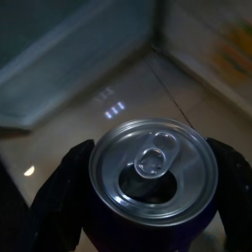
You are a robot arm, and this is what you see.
Q1. What's the distance from my viewpoint to the spot at pixel [71, 140], in centimeters? Return JSON.
A1. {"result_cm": 72.7}

Q2. What's the distance from my viewpoint to the spot at pixel [248, 45], in centimeters? Return JSON.
A2. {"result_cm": 39.0}

Q3. What's the distance from my viewpoint to the spot at pixel [192, 103], in centimeters? Return JSON.
A3. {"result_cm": 69.5}

Q4. What's the distance from my viewpoint to the spot at pixel [118, 181], in centimeters? Return JSON.
A4. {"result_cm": 8.0}

